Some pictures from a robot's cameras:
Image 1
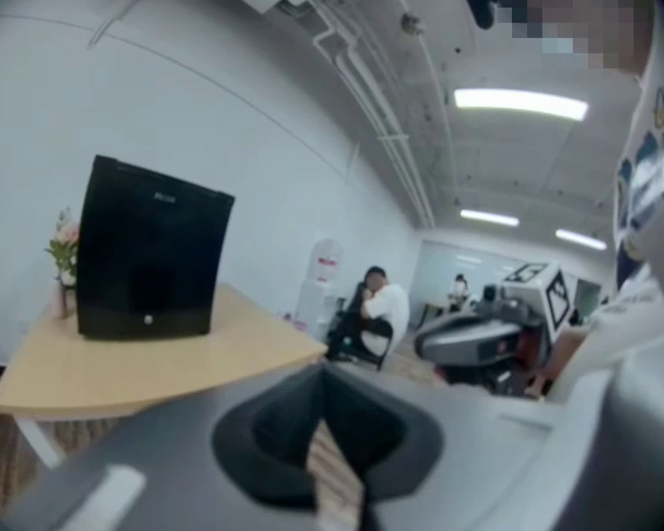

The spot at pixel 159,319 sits 1.4 ft from the camera.
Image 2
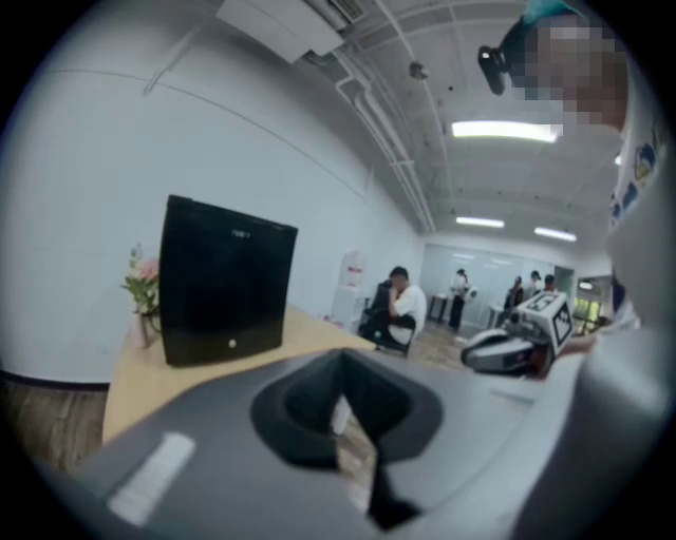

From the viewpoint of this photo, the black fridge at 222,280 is 1.3 ft away.
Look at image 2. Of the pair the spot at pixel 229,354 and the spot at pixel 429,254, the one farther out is the spot at pixel 429,254.
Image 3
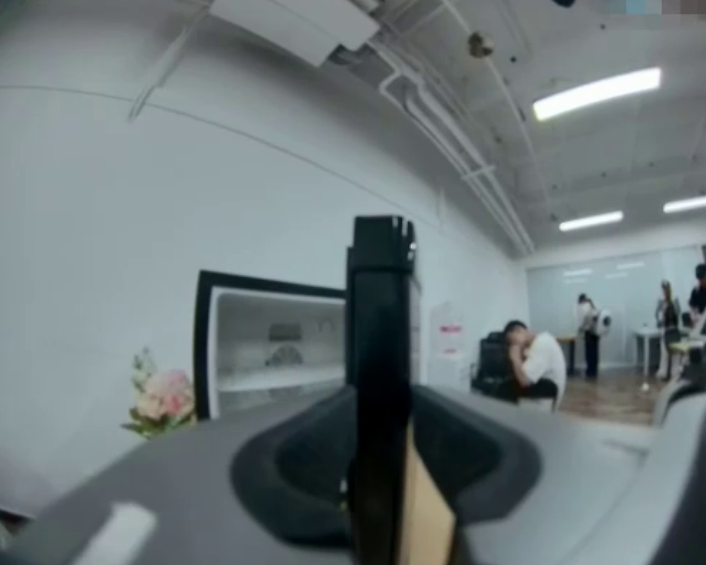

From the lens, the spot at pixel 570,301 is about 10.9 ft away.
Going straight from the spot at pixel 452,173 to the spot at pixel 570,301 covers 13.0 ft.
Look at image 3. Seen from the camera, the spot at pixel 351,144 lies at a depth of 5.1 ft.
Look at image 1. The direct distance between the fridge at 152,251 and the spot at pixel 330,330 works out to 7.3 ft.
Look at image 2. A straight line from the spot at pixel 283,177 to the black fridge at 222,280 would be 4.1 ft long.
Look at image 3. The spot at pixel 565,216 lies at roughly 11.0 ft from the camera.
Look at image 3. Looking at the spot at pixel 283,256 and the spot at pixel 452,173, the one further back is the spot at pixel 452,173.
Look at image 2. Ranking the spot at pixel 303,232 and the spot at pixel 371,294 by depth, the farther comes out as the spot at pixel 371,294.
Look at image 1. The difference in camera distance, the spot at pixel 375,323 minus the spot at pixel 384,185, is -5.9 ft.
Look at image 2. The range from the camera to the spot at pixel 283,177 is 4.1 ft.
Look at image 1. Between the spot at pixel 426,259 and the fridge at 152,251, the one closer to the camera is the fridge at 152,251.
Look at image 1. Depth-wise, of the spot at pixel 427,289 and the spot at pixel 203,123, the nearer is the spot at pixel 203,123.
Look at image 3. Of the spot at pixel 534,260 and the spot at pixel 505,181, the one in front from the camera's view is the spot at pixel 505,181.
